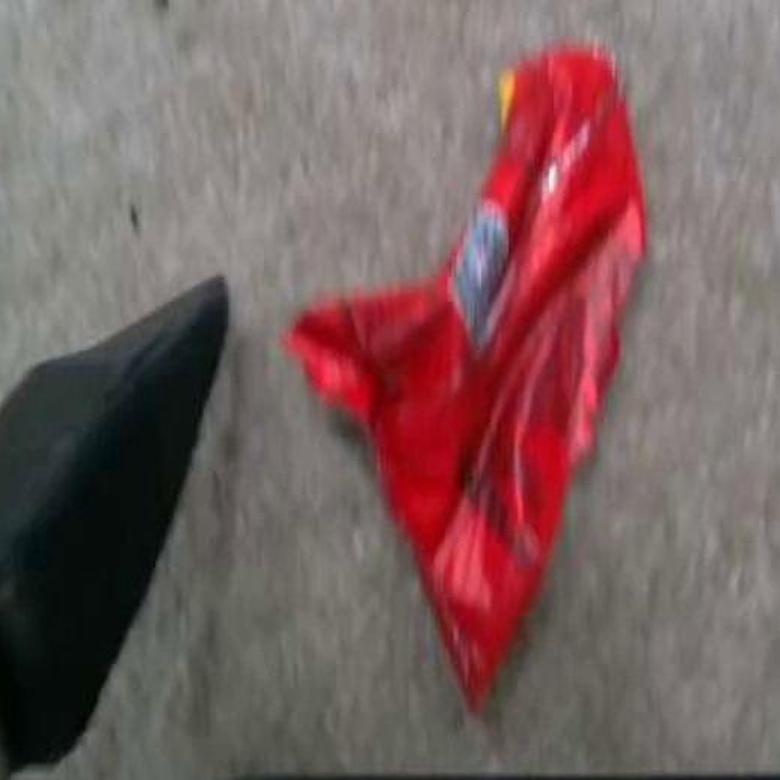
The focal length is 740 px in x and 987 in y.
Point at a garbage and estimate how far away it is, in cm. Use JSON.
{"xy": [474, 370], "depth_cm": 11.6}
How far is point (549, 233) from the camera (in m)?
0.121
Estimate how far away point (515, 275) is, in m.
0.120
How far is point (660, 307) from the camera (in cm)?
12.9
